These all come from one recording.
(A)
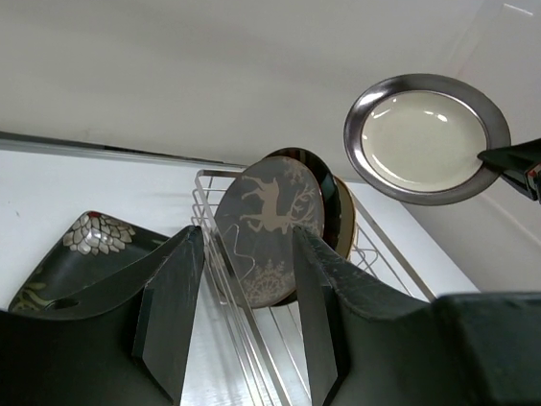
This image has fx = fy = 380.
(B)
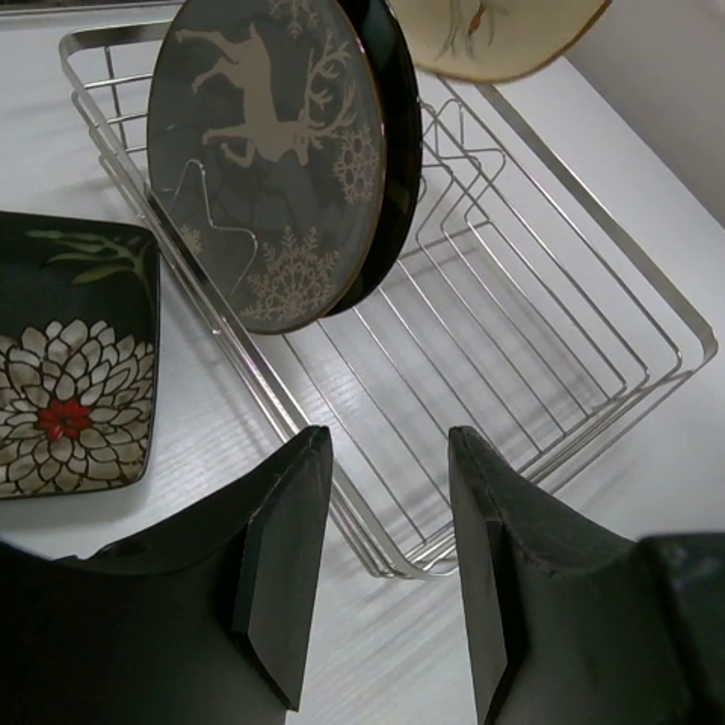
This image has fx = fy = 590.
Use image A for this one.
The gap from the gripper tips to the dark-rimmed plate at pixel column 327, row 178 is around 32.7 centimeters.
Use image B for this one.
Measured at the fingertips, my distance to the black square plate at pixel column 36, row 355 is 31.6 centimeters.
